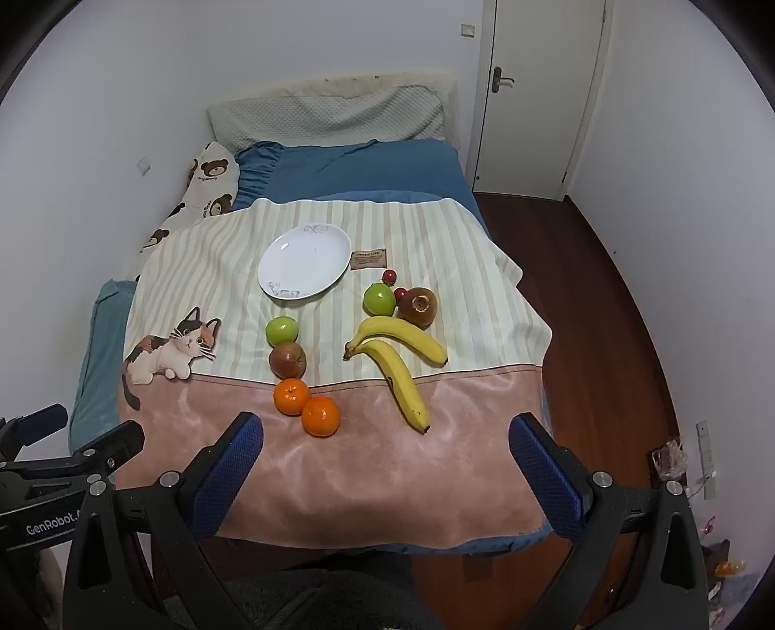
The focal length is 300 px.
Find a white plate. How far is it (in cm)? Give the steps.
Location: (308, 259)
Edges: (259, 284), (349, 239)
Apparent size = √((349 - 259)² + (284 - 239)²) = 101 px
True size ≈ 20.9 cm
Distance = focal length · true size / apparent size = 300 · 20.9 / 101 = 62.1 cm
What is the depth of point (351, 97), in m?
1.342
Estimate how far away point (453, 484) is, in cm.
38.7
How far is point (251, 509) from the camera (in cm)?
36.1
